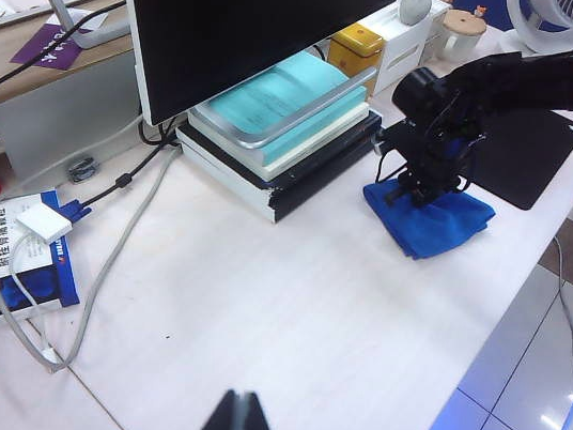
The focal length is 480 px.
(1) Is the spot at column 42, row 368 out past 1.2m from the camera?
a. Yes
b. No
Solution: b
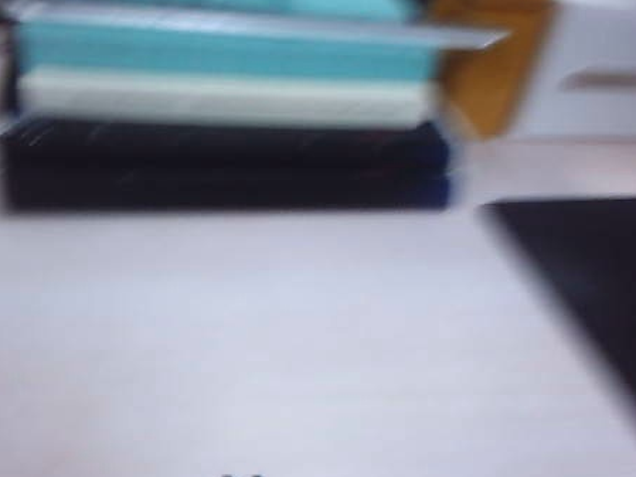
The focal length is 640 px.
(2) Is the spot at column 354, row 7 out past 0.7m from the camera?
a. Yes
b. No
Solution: b
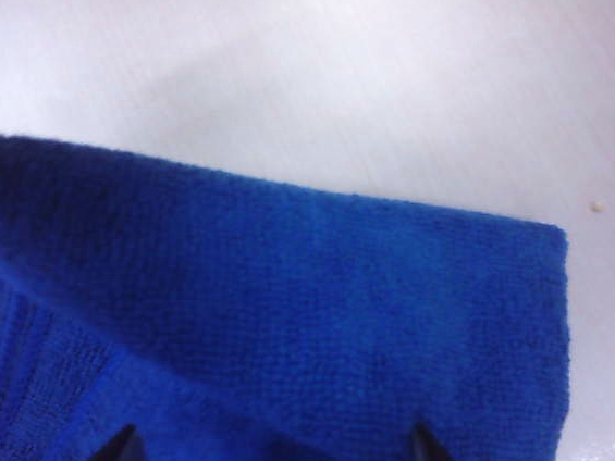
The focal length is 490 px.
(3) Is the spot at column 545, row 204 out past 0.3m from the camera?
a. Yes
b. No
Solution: b
